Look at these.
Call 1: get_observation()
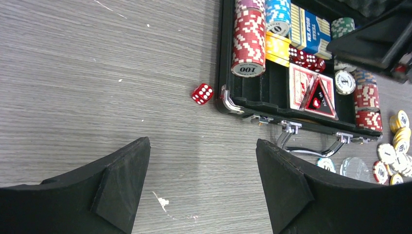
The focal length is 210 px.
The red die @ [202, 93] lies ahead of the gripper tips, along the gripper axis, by 0.084 m.
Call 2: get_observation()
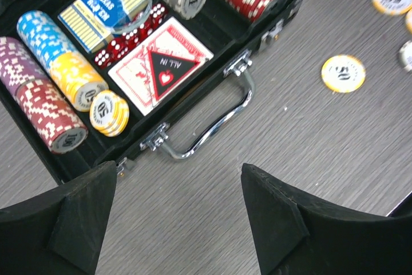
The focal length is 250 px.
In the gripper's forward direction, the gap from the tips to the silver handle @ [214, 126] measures 0.084 m.
